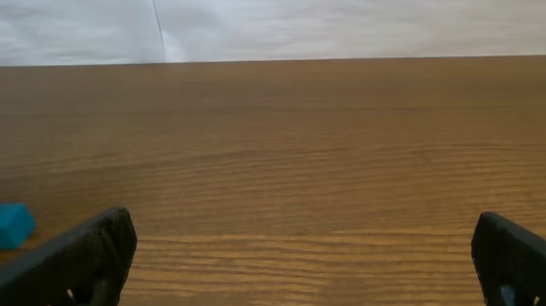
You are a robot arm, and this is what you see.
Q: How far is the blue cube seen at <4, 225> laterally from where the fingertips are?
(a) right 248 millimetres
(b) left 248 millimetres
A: b
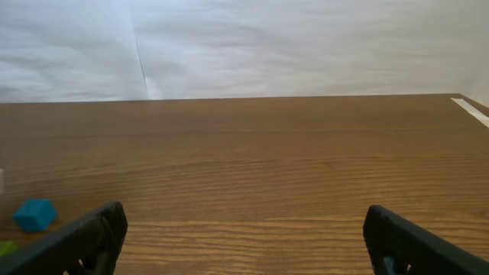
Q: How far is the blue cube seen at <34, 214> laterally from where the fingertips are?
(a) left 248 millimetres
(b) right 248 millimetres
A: a
